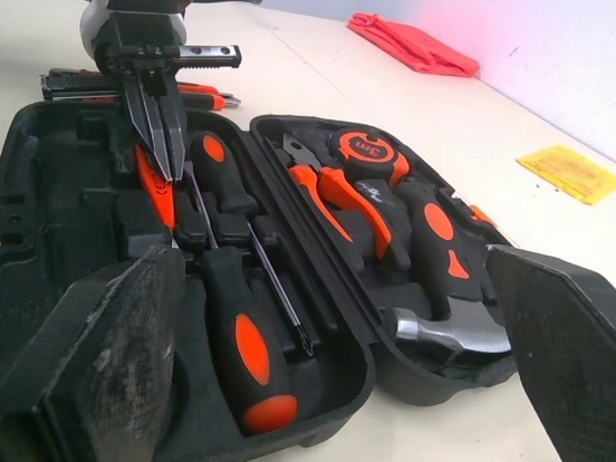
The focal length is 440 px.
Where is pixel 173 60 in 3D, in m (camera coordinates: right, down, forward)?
(-0.082, -0.103, 0.262)

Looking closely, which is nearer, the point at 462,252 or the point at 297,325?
the point at 297,325

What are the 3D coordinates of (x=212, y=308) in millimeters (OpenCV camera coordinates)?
(-42, 34, 194)

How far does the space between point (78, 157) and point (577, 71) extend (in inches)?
29.95

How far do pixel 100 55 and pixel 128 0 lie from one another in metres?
0.06

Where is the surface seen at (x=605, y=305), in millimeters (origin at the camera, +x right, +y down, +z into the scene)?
(45, 11, 66)

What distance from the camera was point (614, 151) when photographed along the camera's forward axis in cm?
67.7

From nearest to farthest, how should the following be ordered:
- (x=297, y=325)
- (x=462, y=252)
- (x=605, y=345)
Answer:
(x=605, y=345), (x=297, y=325), (x=462, y=252)

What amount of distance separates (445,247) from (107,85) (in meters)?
0.23

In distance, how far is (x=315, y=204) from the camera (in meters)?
0.26

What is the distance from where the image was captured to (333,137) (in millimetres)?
351

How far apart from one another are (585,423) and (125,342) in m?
0.07

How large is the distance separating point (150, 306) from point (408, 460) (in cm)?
15.6

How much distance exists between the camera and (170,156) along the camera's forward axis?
0.26m

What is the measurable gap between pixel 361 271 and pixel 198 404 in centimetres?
11.1

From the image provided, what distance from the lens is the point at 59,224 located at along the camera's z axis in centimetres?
21.7

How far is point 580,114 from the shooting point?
2.329 feet

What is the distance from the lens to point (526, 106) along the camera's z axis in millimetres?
784

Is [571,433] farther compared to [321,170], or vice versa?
[321,170]

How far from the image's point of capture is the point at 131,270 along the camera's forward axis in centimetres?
7.6

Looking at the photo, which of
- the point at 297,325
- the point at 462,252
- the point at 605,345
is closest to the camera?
the point at 605,345

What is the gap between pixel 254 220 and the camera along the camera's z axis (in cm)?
24.8

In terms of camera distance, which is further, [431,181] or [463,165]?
[463,165]
